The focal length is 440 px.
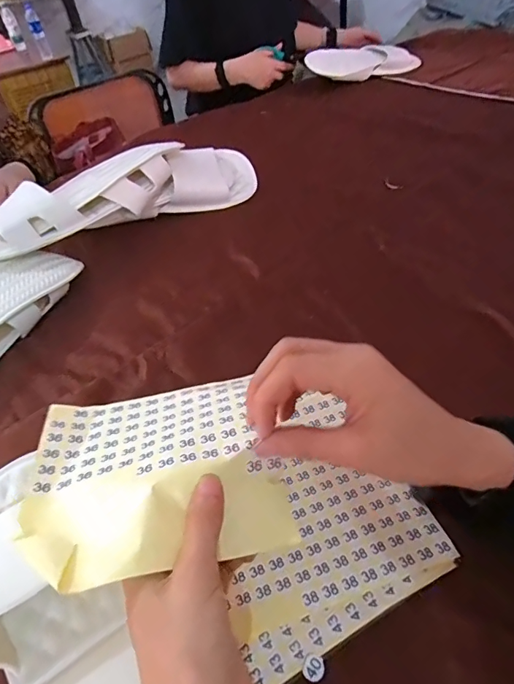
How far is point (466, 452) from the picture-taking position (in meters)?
0.256

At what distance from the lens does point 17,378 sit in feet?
1.582

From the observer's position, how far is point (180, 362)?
1.538 ft

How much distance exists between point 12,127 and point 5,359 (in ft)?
2.207

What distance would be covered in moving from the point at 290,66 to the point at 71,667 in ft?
4.032

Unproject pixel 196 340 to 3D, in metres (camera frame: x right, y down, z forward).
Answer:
(-0.067, -0.002, 0.494)

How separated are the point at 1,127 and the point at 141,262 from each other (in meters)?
0.581

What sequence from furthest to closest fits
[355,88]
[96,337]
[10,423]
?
1. [355,88]
2. [96,337]
3. [10,423]

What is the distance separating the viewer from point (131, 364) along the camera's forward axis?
1.535ft

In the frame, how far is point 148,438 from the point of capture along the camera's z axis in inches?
12.29

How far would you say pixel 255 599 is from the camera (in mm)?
294

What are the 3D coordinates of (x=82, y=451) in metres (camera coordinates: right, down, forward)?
(-0.124, 0.078, 0.316)

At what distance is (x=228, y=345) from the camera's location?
0.486 m

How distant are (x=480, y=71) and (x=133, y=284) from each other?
43.17 inches

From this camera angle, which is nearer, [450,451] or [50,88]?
[450,451]

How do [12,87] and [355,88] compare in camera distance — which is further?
[12,87]

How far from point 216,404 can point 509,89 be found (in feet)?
3.956

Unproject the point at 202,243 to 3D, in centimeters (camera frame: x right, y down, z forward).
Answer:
(-7.7, -14.0, 62.9)

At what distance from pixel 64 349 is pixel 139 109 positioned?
1138mm

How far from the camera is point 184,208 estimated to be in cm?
68.8

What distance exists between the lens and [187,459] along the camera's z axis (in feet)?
0.919

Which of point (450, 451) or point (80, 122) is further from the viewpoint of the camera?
point (80, 122)

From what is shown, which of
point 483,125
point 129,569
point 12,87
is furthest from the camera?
point 12,87
